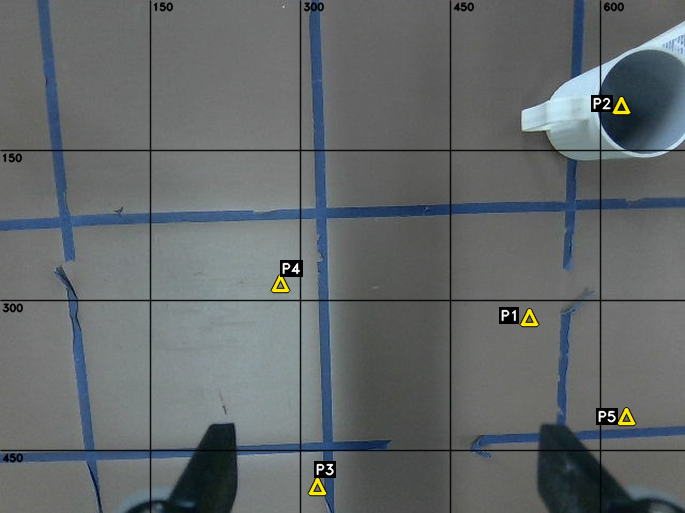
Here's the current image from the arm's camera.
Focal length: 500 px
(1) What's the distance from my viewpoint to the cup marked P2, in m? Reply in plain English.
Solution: Roughly 0.46 m.
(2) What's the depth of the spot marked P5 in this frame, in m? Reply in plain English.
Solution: Estimated at 0.51 m.
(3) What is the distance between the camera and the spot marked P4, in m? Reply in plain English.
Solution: The camera is 0.48 m from the spot marked P4.
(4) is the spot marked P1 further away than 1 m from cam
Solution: No
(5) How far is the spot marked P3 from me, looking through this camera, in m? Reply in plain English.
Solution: 0.52 m or so.
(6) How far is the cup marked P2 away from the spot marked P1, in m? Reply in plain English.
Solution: Somewhere around 0.22 m.
